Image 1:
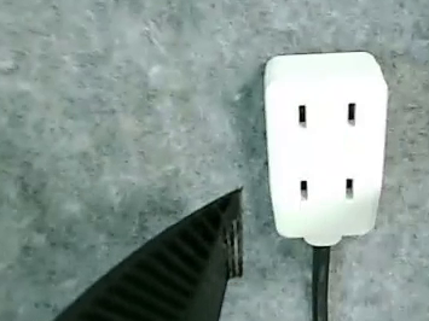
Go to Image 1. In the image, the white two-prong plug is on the right.
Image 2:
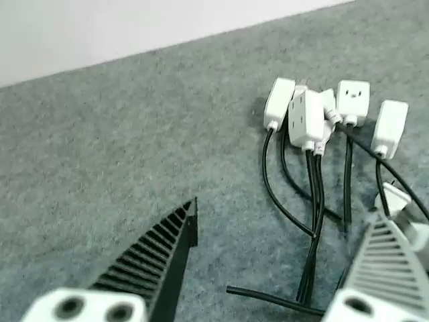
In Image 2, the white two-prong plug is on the right.
